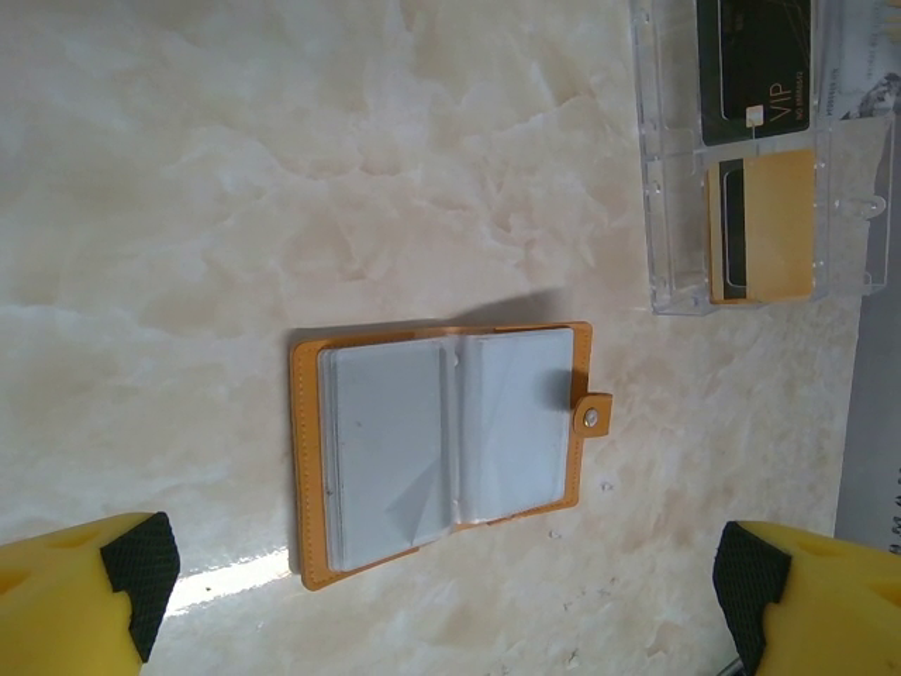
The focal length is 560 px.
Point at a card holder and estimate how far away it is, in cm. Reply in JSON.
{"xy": [445, 471], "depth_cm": 25.9}
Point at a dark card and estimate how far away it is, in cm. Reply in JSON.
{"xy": [752, 41], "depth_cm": 30.5}
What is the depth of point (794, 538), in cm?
8.2
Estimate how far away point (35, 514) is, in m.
0.174
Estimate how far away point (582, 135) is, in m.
0.305
